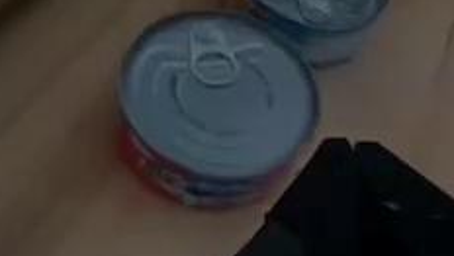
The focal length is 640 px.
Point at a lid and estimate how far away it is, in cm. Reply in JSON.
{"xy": [218, 88], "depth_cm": 27.0}
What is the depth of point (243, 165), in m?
0.25
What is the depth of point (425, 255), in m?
0.07
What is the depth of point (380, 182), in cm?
8.6
